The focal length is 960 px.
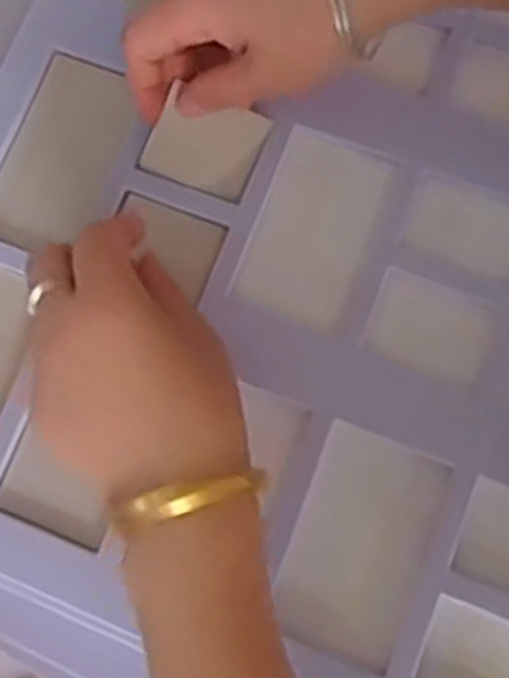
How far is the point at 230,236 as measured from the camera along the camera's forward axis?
1.467ft

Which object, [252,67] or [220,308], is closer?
[252,67]

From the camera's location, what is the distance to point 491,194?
1.463 ft

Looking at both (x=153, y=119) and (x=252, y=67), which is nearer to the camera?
(x=252, y=67)

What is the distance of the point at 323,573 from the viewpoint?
42.9 cm

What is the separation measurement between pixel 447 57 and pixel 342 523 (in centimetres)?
22.2

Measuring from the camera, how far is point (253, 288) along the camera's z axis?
0.443 meters

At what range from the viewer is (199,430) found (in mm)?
351

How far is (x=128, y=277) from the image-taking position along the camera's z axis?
14.45 inches

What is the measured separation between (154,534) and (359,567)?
0.117m

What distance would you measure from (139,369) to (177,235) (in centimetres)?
11.5

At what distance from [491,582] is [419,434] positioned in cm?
6.6

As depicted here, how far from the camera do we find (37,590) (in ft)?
1.435

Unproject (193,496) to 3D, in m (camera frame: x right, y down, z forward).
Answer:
(-0.022, 0.054, 0.350)

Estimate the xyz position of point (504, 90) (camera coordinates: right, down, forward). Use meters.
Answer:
(0.121, -0.120, 0.451)

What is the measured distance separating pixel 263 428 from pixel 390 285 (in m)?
0.086

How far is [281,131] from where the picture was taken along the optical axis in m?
0.448

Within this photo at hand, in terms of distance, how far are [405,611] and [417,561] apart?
0.067ft

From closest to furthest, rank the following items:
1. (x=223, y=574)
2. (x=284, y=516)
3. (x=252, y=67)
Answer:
(x=223, y=574) < (x=252, y=67) < (x=284, y=516)

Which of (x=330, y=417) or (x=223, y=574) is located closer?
(x=223, y=574)

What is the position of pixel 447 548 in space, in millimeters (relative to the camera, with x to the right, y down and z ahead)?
(82, 87, 429)

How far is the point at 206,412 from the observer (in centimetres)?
35.2

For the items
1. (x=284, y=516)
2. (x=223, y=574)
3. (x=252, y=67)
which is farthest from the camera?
(x=284, y=516)
